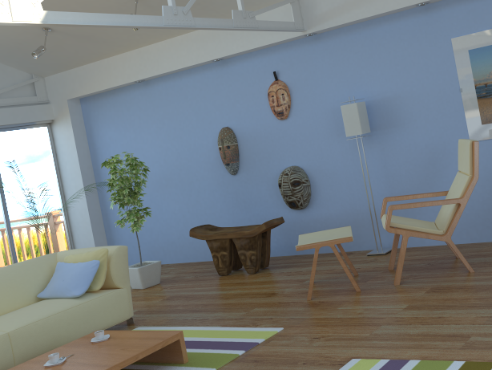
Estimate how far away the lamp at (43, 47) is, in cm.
767.1
